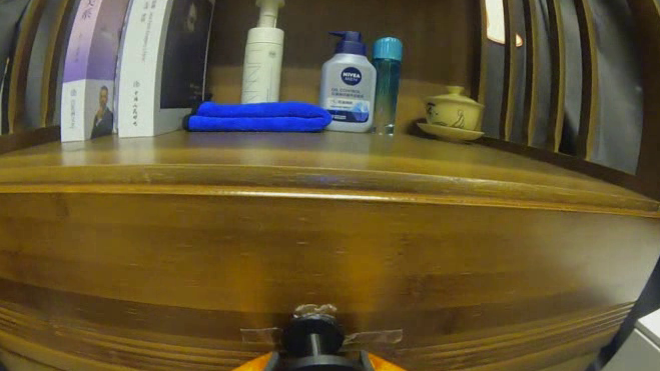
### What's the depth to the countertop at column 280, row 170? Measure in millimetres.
The countertop at column 280, row 170 sits about 124 millimetres away.

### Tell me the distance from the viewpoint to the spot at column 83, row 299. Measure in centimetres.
11.6 centimetres, roughly.

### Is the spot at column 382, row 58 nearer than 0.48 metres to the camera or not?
Yes

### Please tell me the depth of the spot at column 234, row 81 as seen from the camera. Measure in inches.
I'd say 16.9 inches.

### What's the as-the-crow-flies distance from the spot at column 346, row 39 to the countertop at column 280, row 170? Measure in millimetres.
Straight line: 286 millimetres.

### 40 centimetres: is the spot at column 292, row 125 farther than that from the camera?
No

